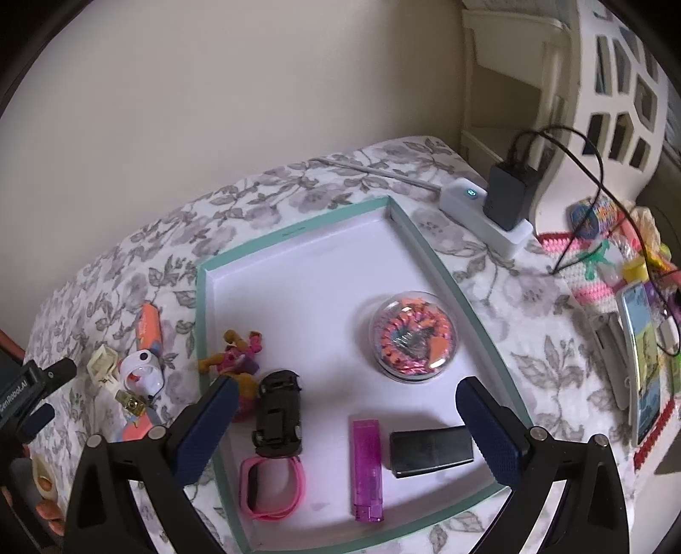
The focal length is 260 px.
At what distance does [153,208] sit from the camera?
394mm

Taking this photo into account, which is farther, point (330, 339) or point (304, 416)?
point (330, 339)

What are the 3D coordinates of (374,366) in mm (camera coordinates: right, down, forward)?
(23, 53, 204)

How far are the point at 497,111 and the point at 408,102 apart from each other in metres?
0.21

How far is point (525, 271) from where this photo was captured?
231mm

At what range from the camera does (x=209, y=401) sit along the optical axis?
81mm

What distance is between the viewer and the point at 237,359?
0.19 m

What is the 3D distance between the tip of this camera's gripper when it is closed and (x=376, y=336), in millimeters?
71

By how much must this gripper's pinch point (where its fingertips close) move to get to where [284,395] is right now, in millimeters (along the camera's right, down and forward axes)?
(-45, 32, 49)

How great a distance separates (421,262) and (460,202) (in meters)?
0.09

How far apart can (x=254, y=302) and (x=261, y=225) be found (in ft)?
0.40

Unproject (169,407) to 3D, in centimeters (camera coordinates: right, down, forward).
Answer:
(-17.9, 10.9, 20.7)

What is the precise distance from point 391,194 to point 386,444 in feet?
0.94

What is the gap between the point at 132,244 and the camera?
0.38 metres

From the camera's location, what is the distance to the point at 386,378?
0.20 metres

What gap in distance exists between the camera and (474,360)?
19.2 centimetres

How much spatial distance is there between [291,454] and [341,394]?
6.3cm

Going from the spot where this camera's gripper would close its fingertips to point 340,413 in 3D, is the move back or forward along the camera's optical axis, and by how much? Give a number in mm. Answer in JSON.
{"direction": "forward", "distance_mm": 58}

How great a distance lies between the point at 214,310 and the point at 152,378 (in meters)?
0.10

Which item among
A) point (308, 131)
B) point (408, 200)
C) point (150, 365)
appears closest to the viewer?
point (150, 365)

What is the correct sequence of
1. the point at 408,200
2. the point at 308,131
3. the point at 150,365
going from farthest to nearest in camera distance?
the point at 308,131
the point at 408,200
the point at 150,365

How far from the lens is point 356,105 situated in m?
0.36

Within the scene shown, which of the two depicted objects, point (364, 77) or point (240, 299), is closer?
point (240, 299)

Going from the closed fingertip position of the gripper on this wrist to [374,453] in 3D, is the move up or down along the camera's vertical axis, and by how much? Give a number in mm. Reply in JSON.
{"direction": "down", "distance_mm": 70}

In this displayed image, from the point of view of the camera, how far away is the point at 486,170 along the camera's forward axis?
1.279 feet

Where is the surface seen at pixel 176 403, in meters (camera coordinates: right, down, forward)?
(-0.169, 0.103, 0.208)

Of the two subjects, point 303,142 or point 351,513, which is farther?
point 303,142
